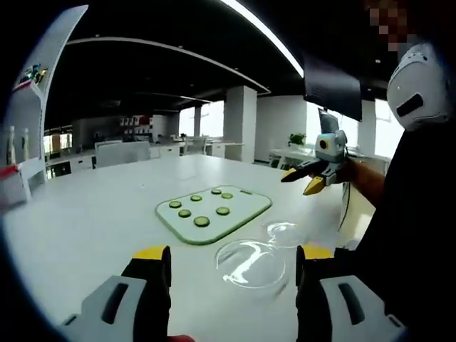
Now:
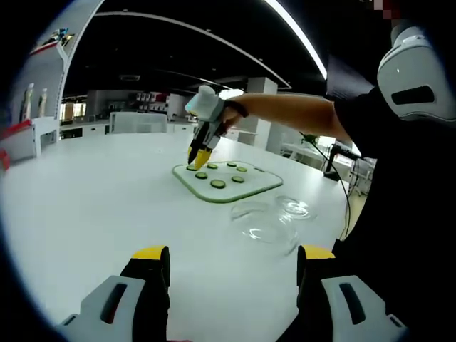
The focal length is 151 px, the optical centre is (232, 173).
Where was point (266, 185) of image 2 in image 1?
[253, 212]
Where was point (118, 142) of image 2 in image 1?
[103, 180]
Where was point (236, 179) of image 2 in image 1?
[221, 211]
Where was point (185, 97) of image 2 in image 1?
[168, 116]
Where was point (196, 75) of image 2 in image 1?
[175, 94]
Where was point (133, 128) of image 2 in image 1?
[118, 159]
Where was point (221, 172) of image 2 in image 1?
[205, 205]
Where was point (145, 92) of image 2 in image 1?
[128, 116]
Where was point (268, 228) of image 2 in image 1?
[257, 267]
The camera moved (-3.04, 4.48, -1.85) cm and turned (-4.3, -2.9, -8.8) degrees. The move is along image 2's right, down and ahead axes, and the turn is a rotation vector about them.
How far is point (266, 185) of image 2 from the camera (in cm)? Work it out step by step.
In image 1: (253, 212)
Lens distortion: small
Corrected for the turn = (253, 212) rotated by (4.3, 2.9, 8.8) degrees = (255, 204)
Disparity in y = 204 - 185 = 19 px
Pixels from centre = 204 - 173 = 31 px
Depth = (focal length × move down - pixels from centre × move ahead) / disparity = (151 × 4.48 - 31 × (-1.85)) / 19 = (676.48 - (-57.35)) / 19 = 733.83 / 19 = 38.6 cm
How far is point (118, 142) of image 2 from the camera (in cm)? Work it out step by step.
In image 1: (103, 180)
Lens distortion: too large to triangulate
Depth ≈ 56.1 cm
